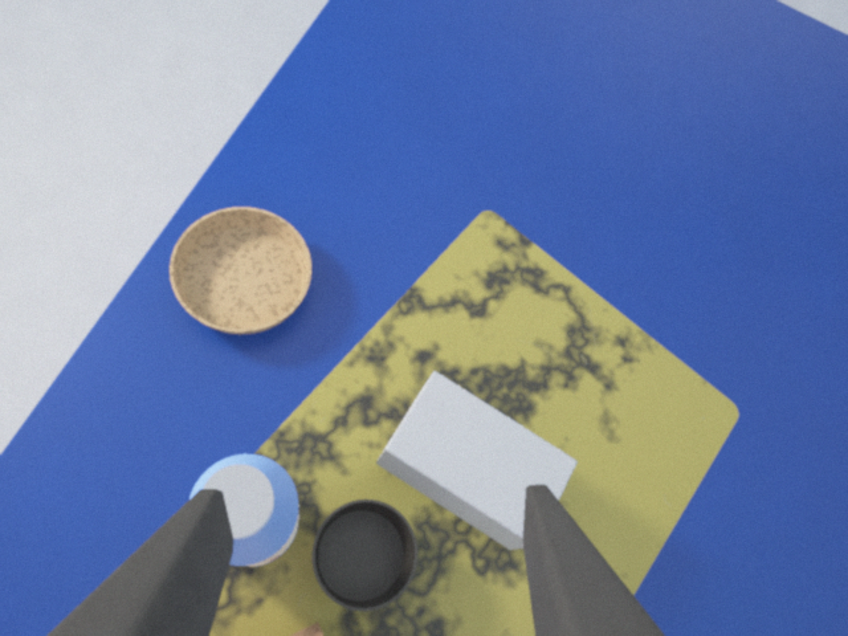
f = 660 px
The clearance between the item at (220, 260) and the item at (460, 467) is 3.8 in.
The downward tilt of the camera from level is 67°.
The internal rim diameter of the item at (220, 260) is 3.3 in.
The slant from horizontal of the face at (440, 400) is 0°.
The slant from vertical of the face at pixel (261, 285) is 90°.
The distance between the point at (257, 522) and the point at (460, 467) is 5.1 in.
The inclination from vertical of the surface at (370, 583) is 90°.
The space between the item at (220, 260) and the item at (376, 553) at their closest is 4.7 in.
